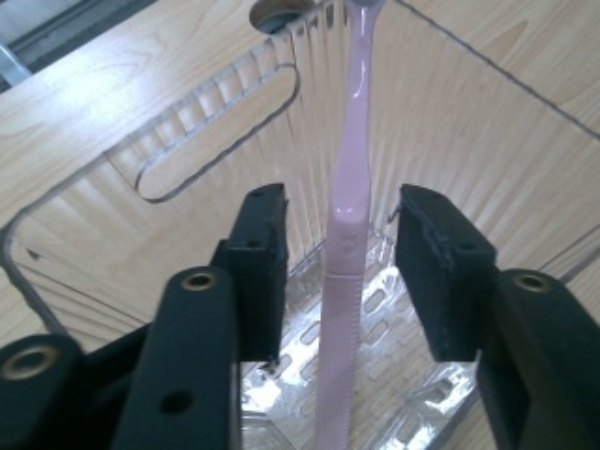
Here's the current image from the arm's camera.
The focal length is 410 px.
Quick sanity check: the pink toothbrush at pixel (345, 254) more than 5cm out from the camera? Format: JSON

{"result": true}

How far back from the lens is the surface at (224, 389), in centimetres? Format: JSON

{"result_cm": 5.3}

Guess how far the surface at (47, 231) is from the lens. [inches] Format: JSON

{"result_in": 3.4}

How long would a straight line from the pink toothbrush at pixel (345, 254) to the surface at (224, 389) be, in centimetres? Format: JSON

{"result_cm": 6.1}

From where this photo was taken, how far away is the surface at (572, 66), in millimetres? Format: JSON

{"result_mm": 241}

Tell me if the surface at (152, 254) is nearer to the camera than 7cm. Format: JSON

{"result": false}

